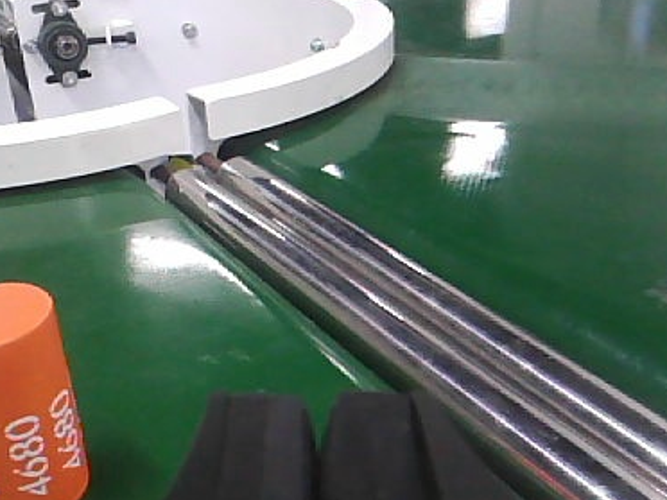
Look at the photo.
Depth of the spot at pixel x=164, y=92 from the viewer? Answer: 112.0 cm
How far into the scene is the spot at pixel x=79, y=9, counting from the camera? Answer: 106.5 cm
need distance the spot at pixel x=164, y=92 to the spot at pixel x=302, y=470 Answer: 106.8 cm
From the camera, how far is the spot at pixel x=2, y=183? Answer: 58.8 cm
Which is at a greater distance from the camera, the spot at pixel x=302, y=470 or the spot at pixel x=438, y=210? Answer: The spot at pixel x=438, y=210
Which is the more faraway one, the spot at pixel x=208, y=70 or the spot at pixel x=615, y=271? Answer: The spot at pixel x=208, y=70
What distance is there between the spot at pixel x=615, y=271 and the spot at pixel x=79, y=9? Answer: 81.0 cm
